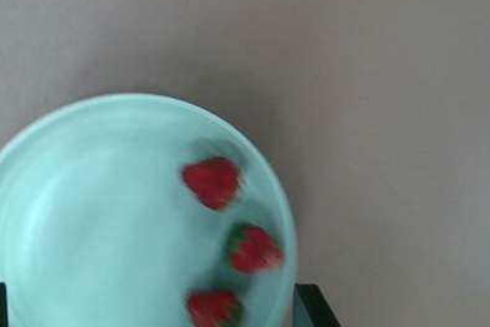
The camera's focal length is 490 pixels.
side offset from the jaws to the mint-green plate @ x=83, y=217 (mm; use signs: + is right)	-50
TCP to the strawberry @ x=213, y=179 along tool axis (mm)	119
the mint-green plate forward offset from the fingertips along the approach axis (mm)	128
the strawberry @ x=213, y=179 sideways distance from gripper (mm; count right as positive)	28
